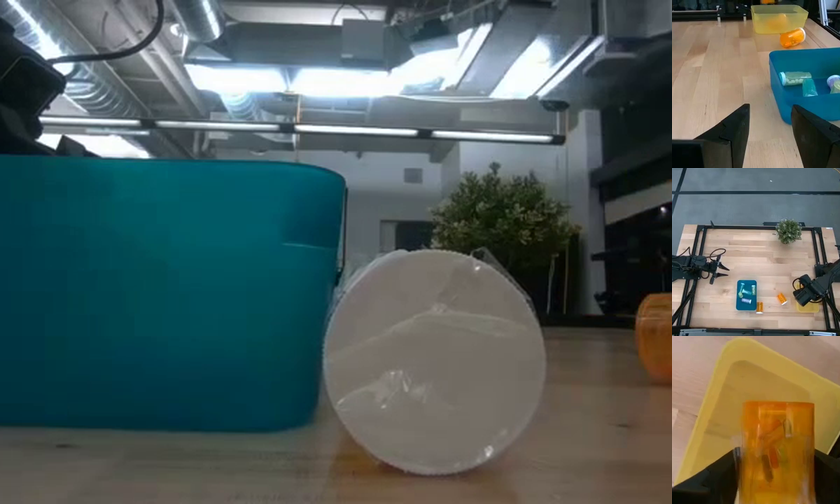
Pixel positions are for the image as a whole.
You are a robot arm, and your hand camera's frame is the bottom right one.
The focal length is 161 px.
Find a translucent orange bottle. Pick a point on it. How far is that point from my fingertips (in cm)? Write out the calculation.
Where the fingertips would meet: pixel (776, 453), depth ≈ 10.9 cm
Translucent orange bottle: pixel (777, 450), depth ≈ 8.7 cm
Ahead = object depth − fingertip depth = 8.7 − 10.9 = -2.2 cm
Right of the fingertips ≈ -0.2 cm
Down from the fingertips ≈ -0.5 cm
Straight-line distance = √(ahead² + right² + down²) = √((-2.2)² + (-0.2)² + (-0.5)²) = 2.3 cm
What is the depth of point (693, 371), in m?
0.174
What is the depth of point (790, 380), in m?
0.193
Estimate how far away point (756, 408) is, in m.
0.088
